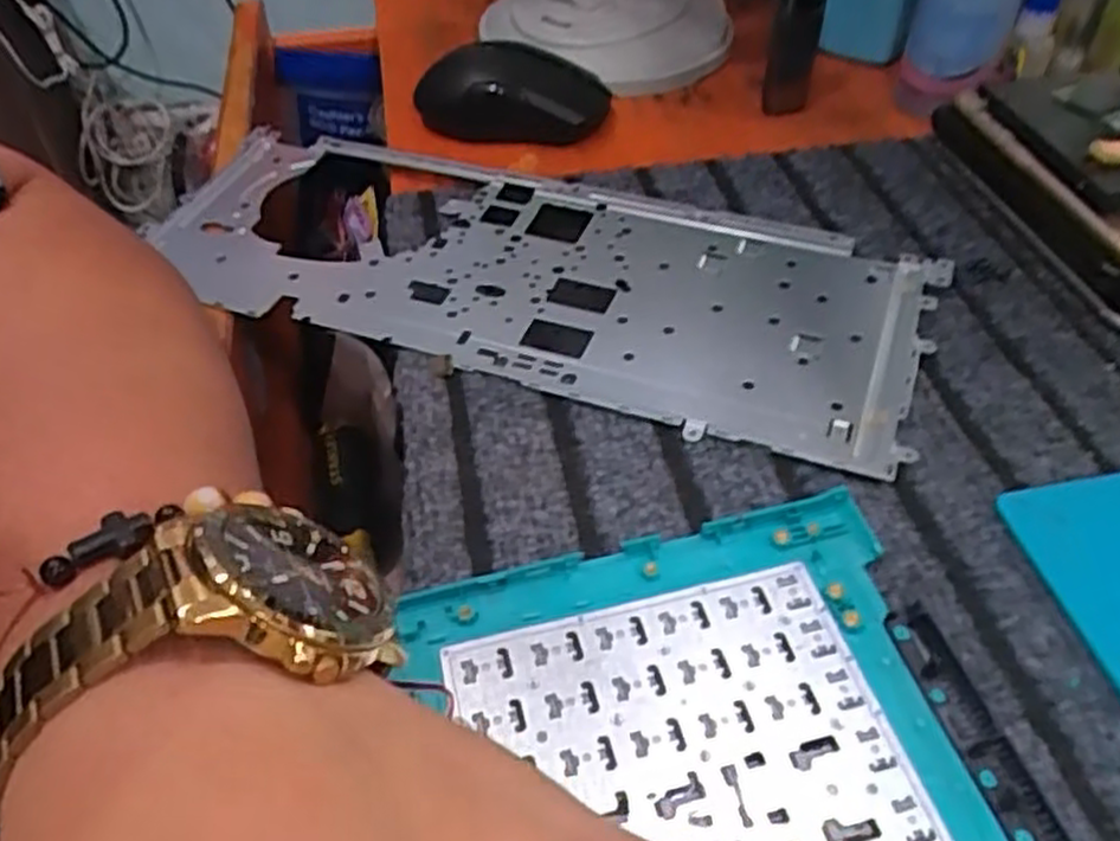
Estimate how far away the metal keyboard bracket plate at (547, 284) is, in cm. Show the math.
Endpoints: (163, 222), (916, 386)
Physical size ~ 33.4 cm
Apparent size = sqrt((916 - 163)**2 + (386 - 222)**2) = 771 px
Focal length ~ 880 px
Depth = focal length * physical size / apparent size = 880 * 33.4 / 771 = 38.1 cm
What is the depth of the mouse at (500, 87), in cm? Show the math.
Endpoints: (414, 89), (612, 97)
Physical size ~ 10.8 cm
Apparent size = sqrt((612 - 414)**2 + (97 - 89)**2) = 198 px
Depth = focal length * physical size / apparent size = 880 * 10.8 / 198 = 48.0 cm
